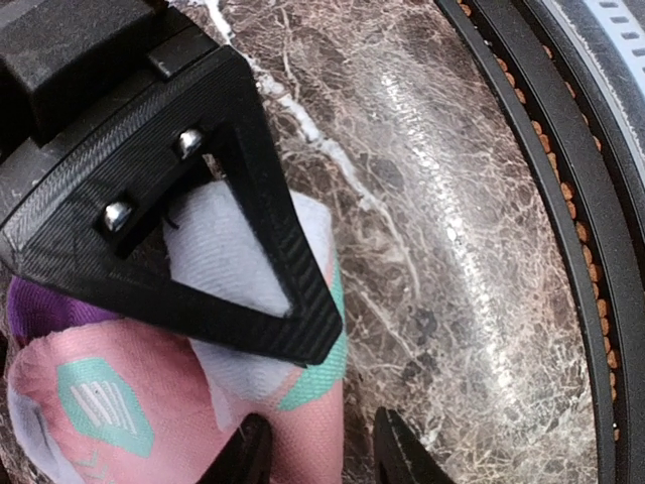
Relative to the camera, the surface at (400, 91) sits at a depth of 12.5 cm.
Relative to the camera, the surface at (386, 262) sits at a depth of 12.0 cm.
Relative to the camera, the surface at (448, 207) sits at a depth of 11.9 cm.
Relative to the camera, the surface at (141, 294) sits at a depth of 6.1 cm.
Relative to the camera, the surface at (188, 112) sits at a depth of 6.4 cm.
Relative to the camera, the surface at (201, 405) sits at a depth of 10.7 cm.
